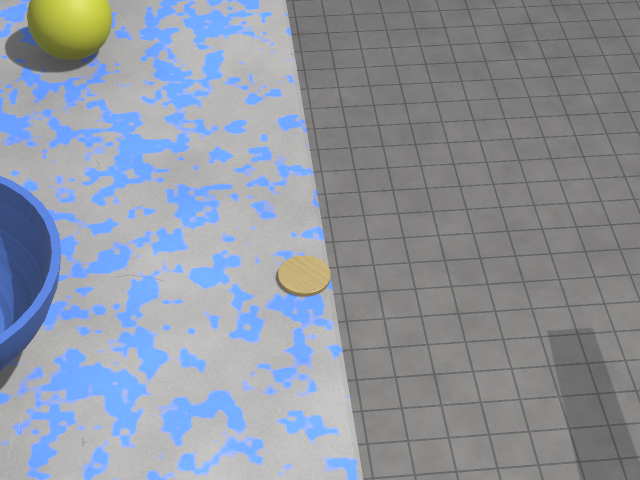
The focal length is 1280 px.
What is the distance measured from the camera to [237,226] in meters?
0.48

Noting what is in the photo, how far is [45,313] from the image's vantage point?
1.333 feet

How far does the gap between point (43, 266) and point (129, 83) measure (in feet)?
0.44

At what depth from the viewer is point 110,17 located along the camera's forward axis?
0.54 m

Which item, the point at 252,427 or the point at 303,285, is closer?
the point at 252,427

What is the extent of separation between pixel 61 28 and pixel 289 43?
3.94 inches

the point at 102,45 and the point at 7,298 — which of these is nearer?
the point at 7,298

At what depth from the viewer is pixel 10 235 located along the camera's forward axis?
0.44m

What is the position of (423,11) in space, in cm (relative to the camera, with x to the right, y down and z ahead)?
(16.4, -36.2, 203.0)

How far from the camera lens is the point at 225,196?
49.2cm

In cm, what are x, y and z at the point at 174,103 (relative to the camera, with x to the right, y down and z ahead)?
(-6.0, -5.7, 53.2)

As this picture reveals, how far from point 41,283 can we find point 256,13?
0.20 m

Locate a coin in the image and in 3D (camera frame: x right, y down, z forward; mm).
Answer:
(304, 275), at (-6, 13, 460)

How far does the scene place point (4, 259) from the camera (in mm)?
446

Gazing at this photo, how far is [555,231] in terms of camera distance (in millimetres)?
1676

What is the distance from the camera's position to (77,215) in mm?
482

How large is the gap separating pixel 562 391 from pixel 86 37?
1057 mm

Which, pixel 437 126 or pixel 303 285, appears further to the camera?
pixel 437 126
